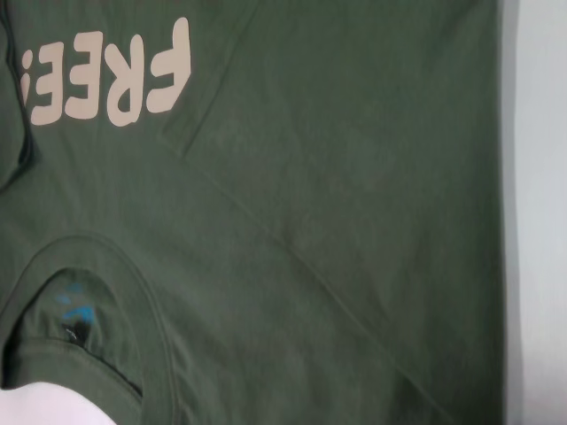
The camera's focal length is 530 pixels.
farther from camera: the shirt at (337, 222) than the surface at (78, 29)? No.
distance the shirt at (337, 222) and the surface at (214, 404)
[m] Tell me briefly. The surface at (214, 404) lies at a distance from the shirt at (337, 222) of about 0.109 m.
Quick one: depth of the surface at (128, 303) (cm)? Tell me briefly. The surface at (128, 303) is at a depth of 29.8 cm.
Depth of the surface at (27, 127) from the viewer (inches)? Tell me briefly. The camera sees the surface at (27, 127) at a depth of 14.5 in.
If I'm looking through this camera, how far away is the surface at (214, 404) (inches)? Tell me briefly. The surface at (214, 404) is at a depth of 10.1 in.
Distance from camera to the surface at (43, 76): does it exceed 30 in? No.
